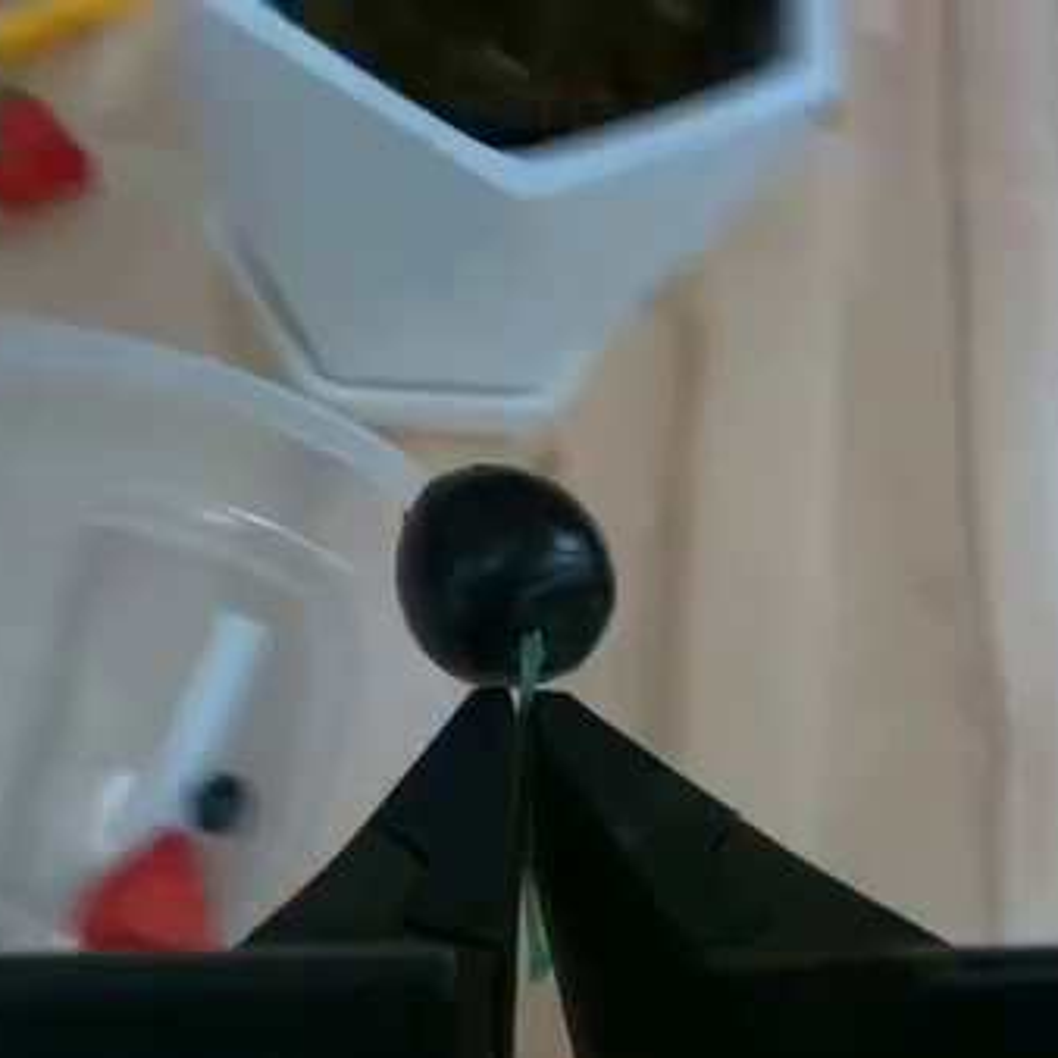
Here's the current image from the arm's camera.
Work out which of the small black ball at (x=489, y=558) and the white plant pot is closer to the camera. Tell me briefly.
It's the small black ball.

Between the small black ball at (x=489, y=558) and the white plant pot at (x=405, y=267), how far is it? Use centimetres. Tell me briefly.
Roughly 13.1 centimeters in a straight line.

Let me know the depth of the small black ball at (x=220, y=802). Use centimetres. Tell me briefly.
Roughly 26.3 centimeters from the viewpoint.

